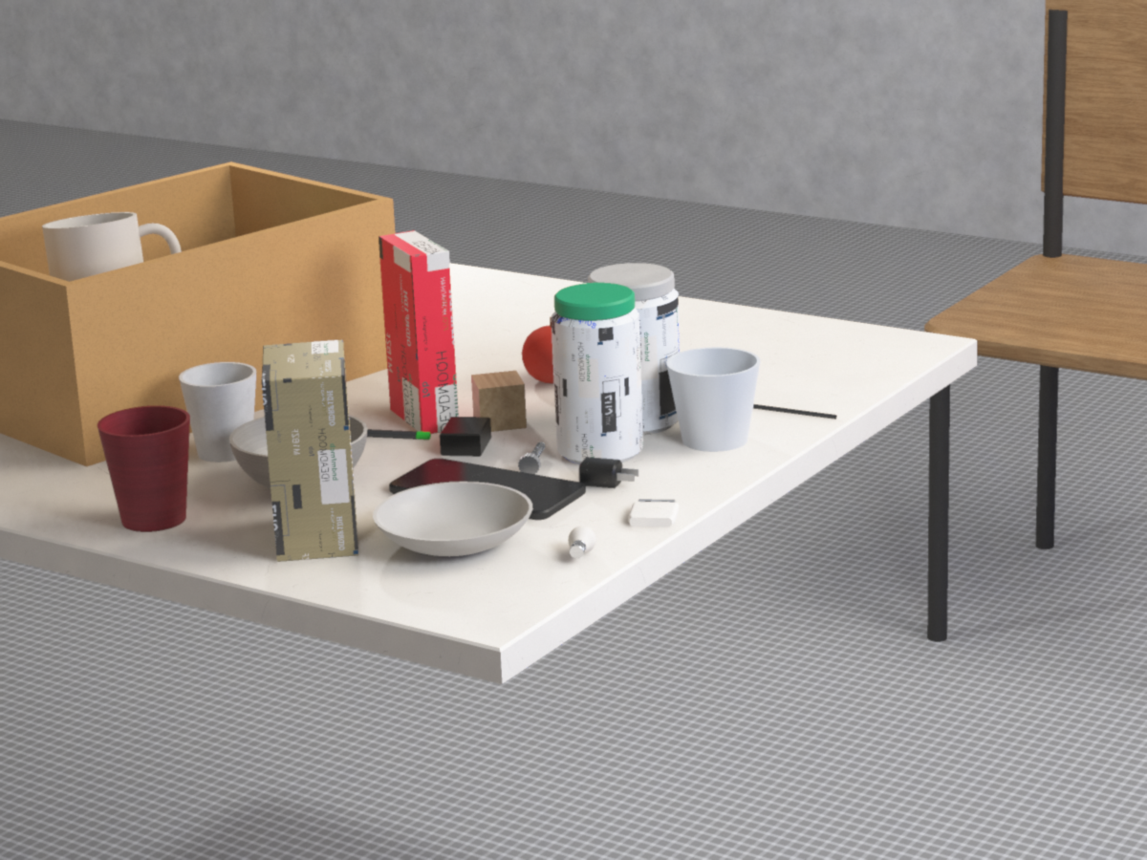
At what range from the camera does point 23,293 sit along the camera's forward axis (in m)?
2.232

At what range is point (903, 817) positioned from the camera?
9.815 feet

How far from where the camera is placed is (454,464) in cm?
217.7

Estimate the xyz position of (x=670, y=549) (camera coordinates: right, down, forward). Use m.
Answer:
(0.079, 0.098, 2.020)

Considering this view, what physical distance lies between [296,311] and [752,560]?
152.6cm

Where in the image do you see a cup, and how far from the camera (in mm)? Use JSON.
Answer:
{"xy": [148, 464], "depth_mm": 2049}

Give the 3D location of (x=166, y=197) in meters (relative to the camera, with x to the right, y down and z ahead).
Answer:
(-0.418, -0.239, 2.540)

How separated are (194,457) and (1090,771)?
4.448ft

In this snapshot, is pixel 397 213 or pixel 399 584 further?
pixel 397 213

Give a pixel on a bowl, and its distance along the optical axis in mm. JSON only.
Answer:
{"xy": [453, 517], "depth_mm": 2064}

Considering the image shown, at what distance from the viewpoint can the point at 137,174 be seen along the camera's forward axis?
630.7 cm

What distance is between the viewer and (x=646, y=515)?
6.705ft

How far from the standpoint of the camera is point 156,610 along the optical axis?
3676 millimetres

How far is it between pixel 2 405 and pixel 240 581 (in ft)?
1.510

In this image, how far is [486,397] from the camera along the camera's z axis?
2266mm

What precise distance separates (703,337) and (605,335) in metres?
0.400

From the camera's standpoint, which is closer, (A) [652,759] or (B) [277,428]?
(B) [277,428]

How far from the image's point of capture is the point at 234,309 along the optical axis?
2.315 meters

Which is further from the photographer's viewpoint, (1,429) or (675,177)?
(675,177)
